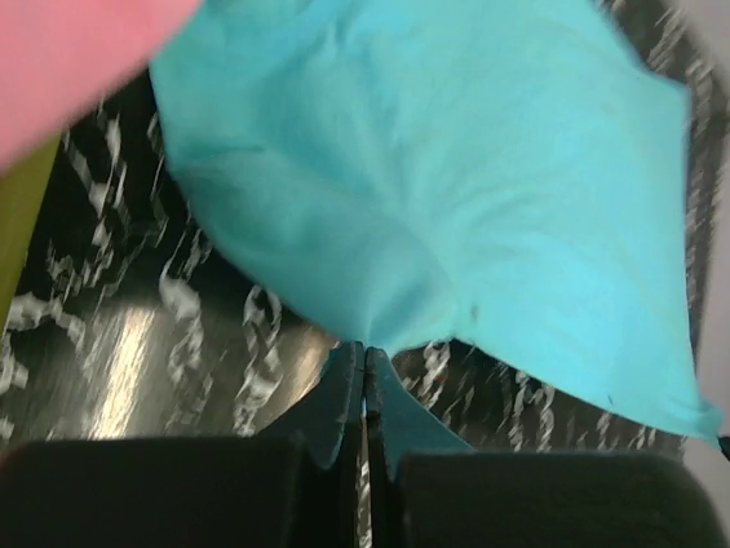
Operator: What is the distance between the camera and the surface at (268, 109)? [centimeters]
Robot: ~30.1 cm
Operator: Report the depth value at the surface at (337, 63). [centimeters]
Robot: ~32.0 cm
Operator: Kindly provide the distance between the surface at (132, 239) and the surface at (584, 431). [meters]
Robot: ~0.520 m
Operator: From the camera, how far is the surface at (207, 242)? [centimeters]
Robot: ~30.4 cm
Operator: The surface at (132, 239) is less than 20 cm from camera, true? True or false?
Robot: false
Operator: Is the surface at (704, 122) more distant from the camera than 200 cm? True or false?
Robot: false
